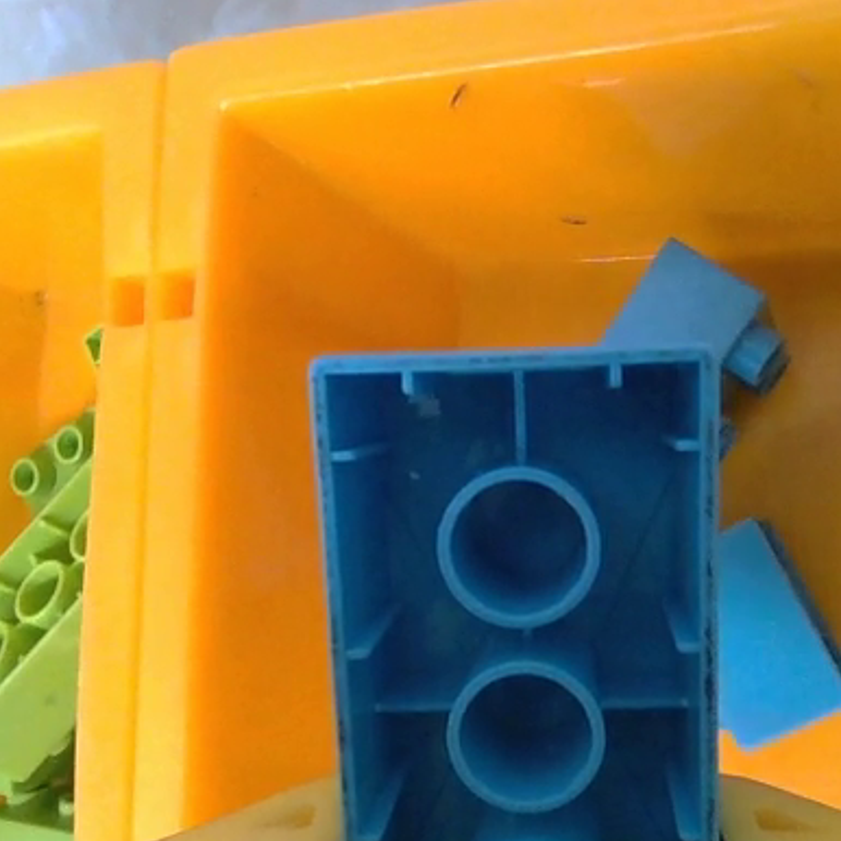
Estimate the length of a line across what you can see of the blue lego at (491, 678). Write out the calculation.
Real span ≈ 3.1 cm
Opposite edges: (336, 678), (713, 678)
Span in pixels = 713 − 336 = 377 px
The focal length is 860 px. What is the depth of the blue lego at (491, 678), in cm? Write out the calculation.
Depth = focal length × real span / span in pixels = 860 × 3.1 / 377 = 7.1 cm
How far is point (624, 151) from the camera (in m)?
0.121
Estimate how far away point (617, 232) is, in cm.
15.2
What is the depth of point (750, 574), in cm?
13.4
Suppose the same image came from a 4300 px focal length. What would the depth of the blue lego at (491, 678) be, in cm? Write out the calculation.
Depth = focal length × real span / span in pixels = 4300 × 3.1 / 377 = 35.4 cm
